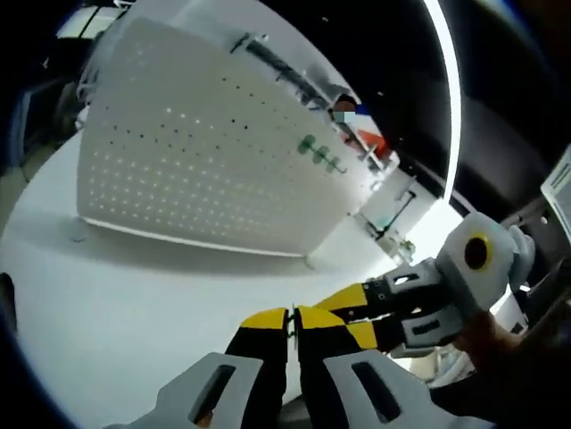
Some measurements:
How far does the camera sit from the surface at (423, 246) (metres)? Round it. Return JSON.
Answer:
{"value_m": 4.18}
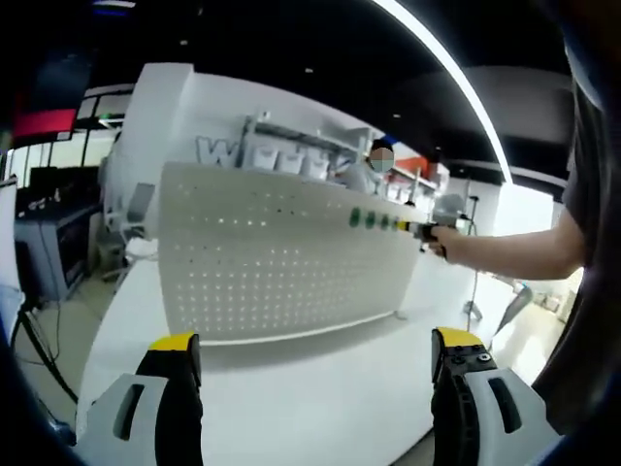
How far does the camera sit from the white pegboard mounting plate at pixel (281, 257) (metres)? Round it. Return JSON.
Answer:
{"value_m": 0.40}
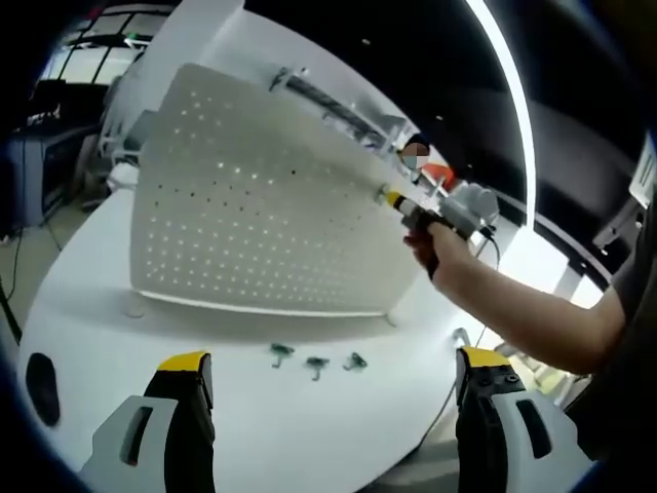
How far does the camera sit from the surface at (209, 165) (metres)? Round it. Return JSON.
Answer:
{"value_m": 0.24}
